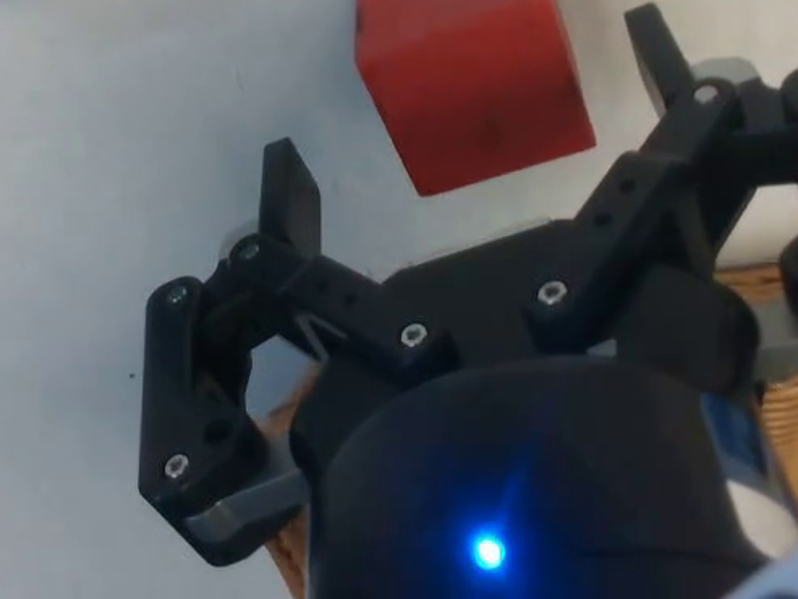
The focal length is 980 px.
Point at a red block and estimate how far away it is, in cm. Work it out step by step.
Position in the image: (465, 63)
Edges: (365, 85), (562, 25)
Span in the image = √((562 − 365)² + (85 − 25)²) = 206 px
Real span ≈ 4.8 cm
Depth = focal length × real span / span in the image = 980 × 4.8 / 206 = 22.8 cm
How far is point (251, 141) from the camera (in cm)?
32.2
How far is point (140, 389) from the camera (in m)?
0.41
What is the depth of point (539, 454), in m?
0.11
